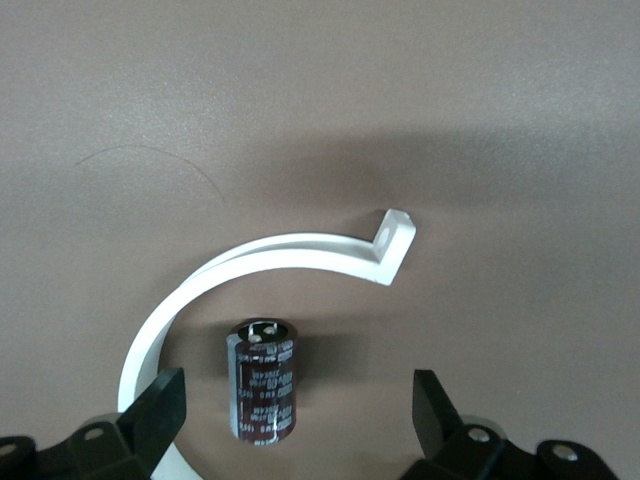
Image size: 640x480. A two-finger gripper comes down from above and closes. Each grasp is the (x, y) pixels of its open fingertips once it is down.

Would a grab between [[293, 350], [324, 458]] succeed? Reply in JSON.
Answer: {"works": false, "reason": "finger_hits_object"}

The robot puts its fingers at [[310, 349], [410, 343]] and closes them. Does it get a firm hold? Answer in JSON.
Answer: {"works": false, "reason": "misses"}

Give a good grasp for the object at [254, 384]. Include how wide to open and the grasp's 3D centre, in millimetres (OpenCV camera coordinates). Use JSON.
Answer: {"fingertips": [[211, 368], [321, 369]], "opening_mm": 51, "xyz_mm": [-26, 57, 179]}

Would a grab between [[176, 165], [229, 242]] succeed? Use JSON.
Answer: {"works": false, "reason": "finger_hits_object"}

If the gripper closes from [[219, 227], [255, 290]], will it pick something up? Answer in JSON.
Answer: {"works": true}

